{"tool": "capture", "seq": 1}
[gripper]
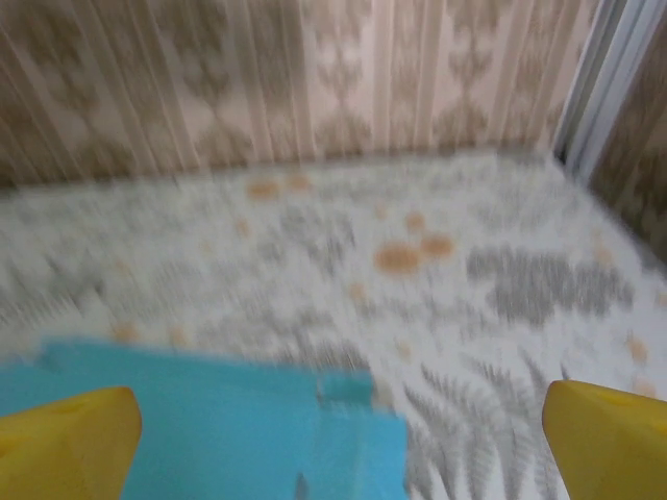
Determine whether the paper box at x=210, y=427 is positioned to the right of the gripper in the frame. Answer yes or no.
no
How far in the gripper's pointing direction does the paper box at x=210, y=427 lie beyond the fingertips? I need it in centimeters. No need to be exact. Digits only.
12
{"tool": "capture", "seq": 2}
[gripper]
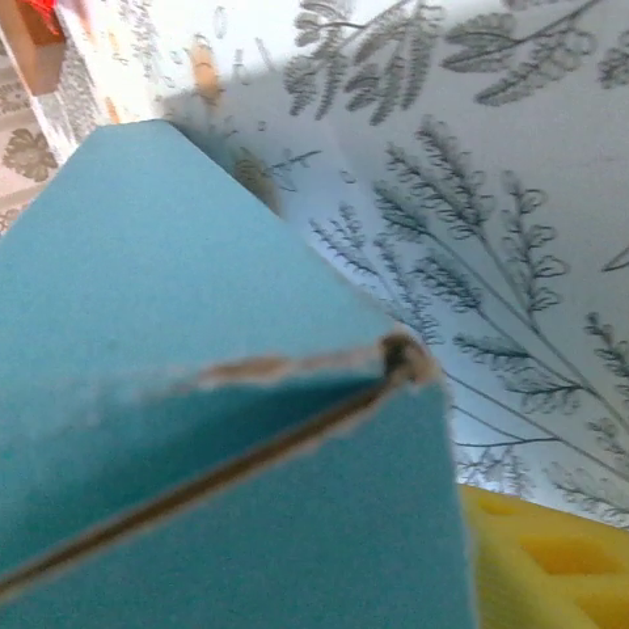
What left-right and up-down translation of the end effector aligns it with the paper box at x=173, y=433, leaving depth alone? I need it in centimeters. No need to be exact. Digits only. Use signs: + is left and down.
[+1, -4]
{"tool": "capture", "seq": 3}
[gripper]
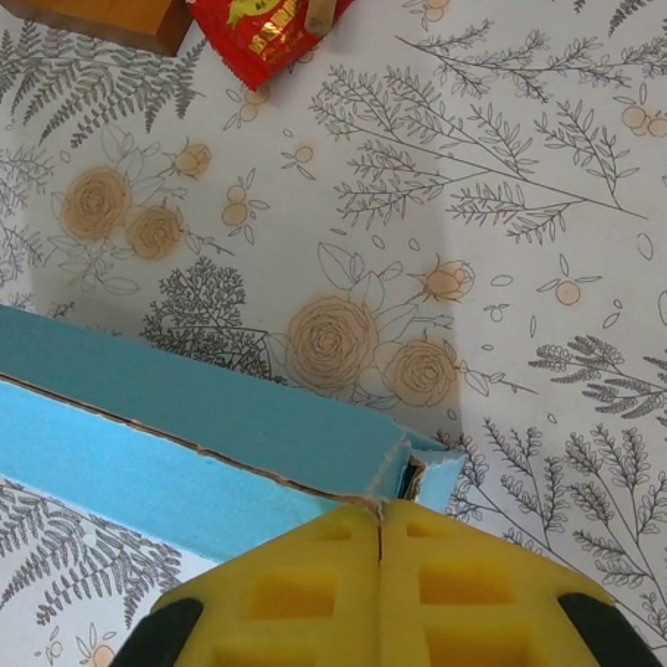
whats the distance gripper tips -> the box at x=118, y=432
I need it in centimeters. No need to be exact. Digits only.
5
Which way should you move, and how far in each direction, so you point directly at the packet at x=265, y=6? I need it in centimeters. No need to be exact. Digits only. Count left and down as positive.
[+5, -9]
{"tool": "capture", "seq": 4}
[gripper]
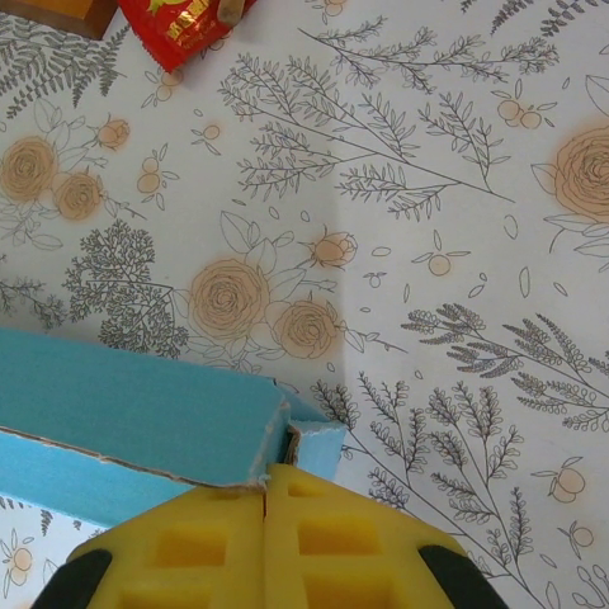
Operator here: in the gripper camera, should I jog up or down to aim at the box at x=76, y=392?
up
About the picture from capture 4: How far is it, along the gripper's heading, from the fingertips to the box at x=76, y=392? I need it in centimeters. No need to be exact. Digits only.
1
